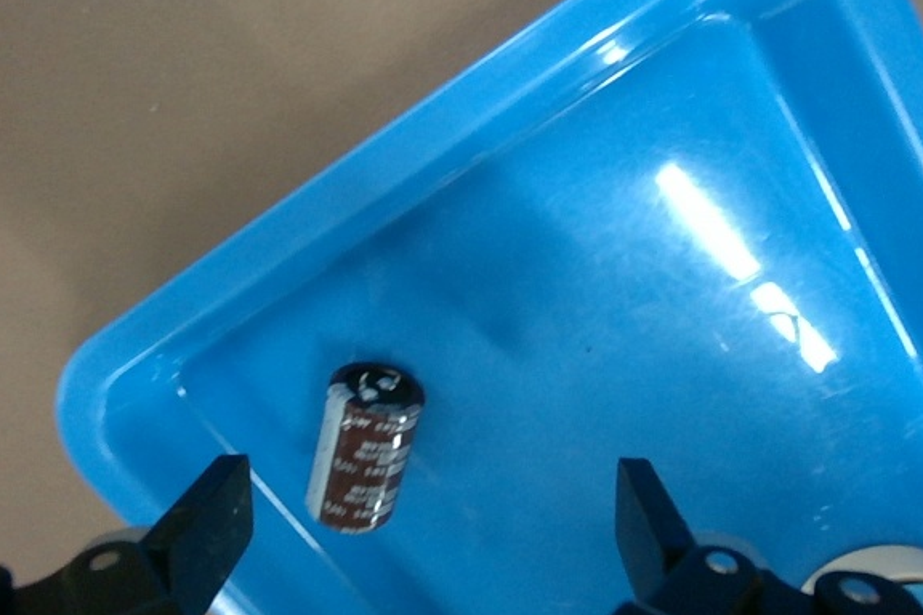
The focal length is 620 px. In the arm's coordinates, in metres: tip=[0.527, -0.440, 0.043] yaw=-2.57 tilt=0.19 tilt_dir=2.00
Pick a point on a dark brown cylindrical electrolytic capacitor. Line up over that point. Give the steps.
Dark brown cylindrical electrolytic capacitor: at (374, 401)
Spot straight below the gripper: (446, 401)
Offset right in the picture ≈ -0.019 m
Offset up in the picture ≈ 0.012 m
Picture right, in the arm's axes = (cos(yaw), sin(yaw)) = (cos(-2.57), sin(-2.57)) = (-0.841, -0.541)
Picture up, in the arm's axes = (-sin(yaw), cos(yaw)) = (0.541, -0.841)
Move = offset right × picture right + offset up × picture up = -0.019 × (-0.841, -0.541) + 0.012 × (0.541, -0.841) = (0.022, 0.000) m
New position = tip + move = (0.527, -0.440) + (0.022, 0.000) = (0.549, -0.440) m
Length of the move = √(0.022² + 0.000²) = 0.022 m
Already lined up (within 0.02 m)? 0.022 ≥ 0.02, so no
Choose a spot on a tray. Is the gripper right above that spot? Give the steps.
Tray: at (672, 234)
Spot straight below the gripper: (446, 401)
Offset right in the picture ≈ 0.071 m
Offset up in the picture ≈ 0.059 m
Picture right, in the arm's axes = (cos(yaw), sin(yaw)) = (cos(-2.57), sin(-2.57)) = (-0.841, -0.541)
Picture up, in the arm's axes = (-sin(yaw), cos(yaw)) = (0.541, -0.841)
Move = offset right × picture right + offset up × picture up = 0.071 × (-0.841, -0.541) + 0.059 × (0.541, -0.841) = (-0.028, -0.088) m
New position = tip + move = (0.527, -0.440) + (-0.028, -0.088) = (0.499, -0.528) m
Length of the move = √((-0.028)² + (-0.088)²) = 0.092 m
Lined up (within 0.02 m)? 0.092 ≥ 0.02, so no
